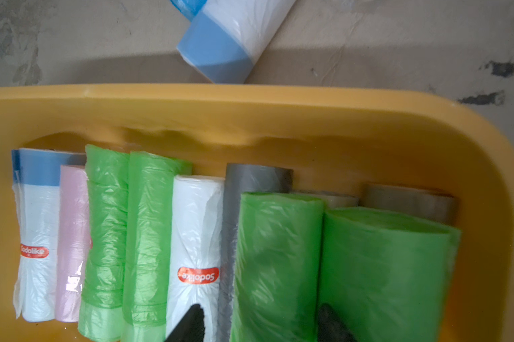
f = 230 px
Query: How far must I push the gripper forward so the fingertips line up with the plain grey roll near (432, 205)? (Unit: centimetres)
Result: 3 centimetres
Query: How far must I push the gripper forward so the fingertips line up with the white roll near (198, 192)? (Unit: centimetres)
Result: 7 centimetres
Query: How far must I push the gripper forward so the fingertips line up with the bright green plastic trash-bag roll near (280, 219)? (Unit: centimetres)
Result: 2 centimetres
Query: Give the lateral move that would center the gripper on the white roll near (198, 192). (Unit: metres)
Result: left 0.04 metres
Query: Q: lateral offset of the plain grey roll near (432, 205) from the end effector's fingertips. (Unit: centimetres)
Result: right 8 centimetres
